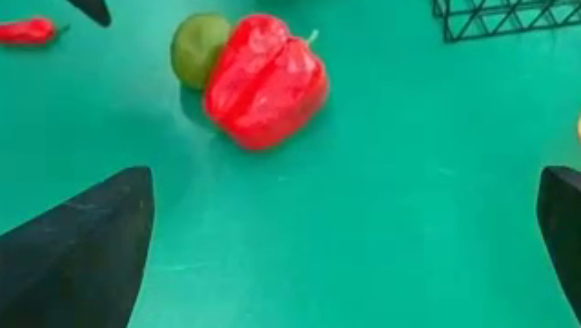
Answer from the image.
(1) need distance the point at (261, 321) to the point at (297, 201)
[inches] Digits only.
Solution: 2.9
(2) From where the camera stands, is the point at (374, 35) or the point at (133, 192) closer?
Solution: point at (133, 192)
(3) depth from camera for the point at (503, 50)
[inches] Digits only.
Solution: 16.9
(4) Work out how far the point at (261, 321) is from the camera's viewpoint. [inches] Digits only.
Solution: 13.2
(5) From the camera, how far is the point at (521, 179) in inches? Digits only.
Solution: 14.9
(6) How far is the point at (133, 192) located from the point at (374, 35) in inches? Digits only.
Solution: 14.2
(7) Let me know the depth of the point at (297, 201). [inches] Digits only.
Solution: 14.6
